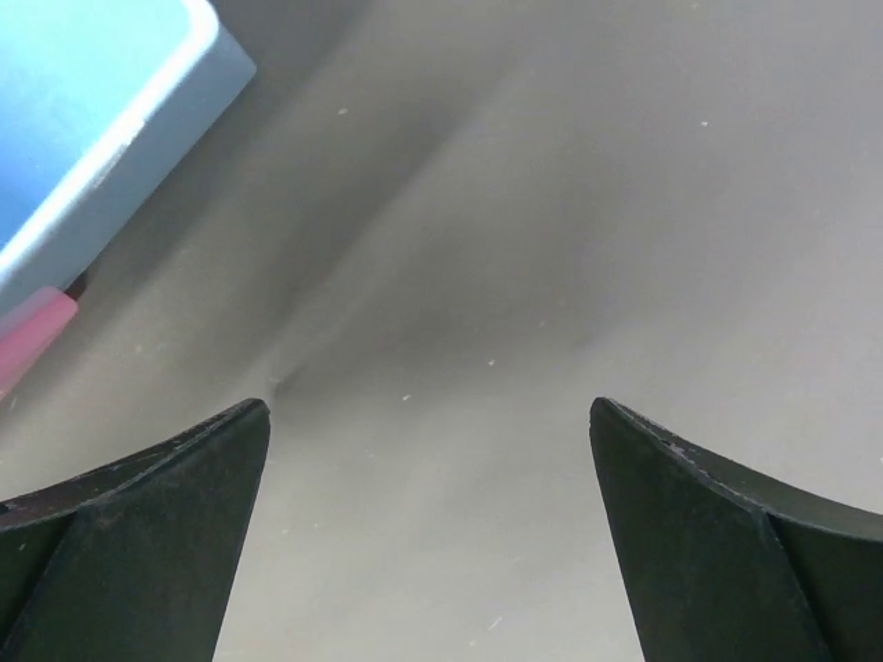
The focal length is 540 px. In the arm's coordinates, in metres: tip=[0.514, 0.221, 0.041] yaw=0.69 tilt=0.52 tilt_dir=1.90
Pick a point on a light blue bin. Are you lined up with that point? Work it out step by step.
Light blue bin: at (115, 83)
Going straight down, the gripper lands at: (419, 385)
Gap right in the image: about -0.066 m
Gap up in the image: about 0.080 m
Image right, in the arm's axes = (cos(yaw), sin(yaw)) = (cos(0.69), sin(0.69)) = (0.771, 0.637)
Image up, in the arm's axes = (-sin(yaw), cos(yaw)) = (-0.637, 0.771)
Move = gap right * image right + gap up * image up = -0.066 * (0.771, 0.637) + 0.080 * (-0.637, 0.771) = (-0.102, 0.020) m
Goal = tip + move = (0.514, 0.221) + (-0.102, 0.020) = (0.412, 0.241) m
Length of the move = sqrt((-0.102)^2 + 0.020^2) = 0.104 m
Lined up (within 0.02 m)? 0.104 >= 0.02, so no
